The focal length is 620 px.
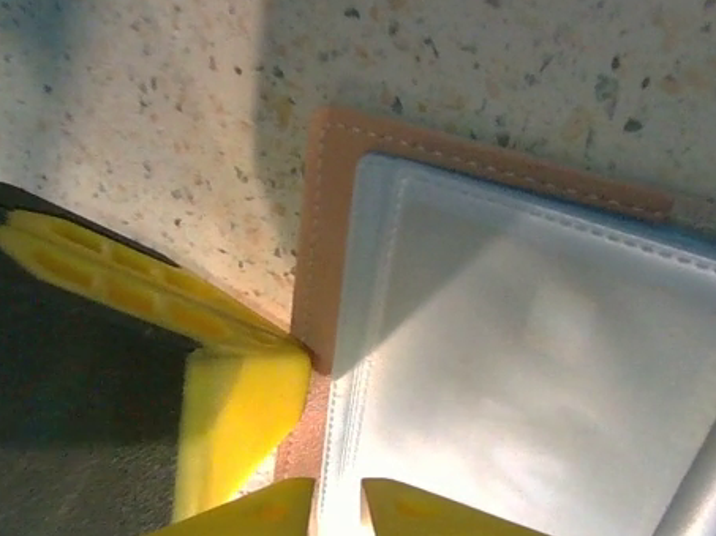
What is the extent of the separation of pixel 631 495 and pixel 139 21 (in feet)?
0.42

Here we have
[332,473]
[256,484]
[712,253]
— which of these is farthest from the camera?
[256,484]

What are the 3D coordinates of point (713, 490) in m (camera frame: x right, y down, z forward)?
(0.048, 0.030, 0.085)

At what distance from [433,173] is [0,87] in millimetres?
138

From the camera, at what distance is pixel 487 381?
100 mm

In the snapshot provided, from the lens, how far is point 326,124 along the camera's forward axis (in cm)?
11.4

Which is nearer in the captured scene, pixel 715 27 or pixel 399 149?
pixel 715 27

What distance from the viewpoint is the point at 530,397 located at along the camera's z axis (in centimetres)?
9.6

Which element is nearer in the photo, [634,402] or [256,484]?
[634,402]

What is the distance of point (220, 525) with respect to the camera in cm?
7.3

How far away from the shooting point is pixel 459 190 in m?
0.09

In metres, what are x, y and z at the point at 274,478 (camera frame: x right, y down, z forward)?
(-0.021, 0.054, 0.156)

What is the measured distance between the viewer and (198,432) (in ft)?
0.30

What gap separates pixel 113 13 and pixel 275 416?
0.312 feet

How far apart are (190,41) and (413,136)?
0.05 meters

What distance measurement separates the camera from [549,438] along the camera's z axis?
0.10 m

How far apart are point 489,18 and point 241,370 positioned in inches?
2.59

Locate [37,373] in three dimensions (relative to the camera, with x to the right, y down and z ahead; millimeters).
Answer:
(-43, 14, 80)

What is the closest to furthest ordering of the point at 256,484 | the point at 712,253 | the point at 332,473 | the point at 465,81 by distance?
the point at 712,253 → the point at 465,81 → the point at 332,473 → the point at 256,484

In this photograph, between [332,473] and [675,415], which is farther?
[332,473]

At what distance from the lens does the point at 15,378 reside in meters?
0.08

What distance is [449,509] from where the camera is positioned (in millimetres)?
78
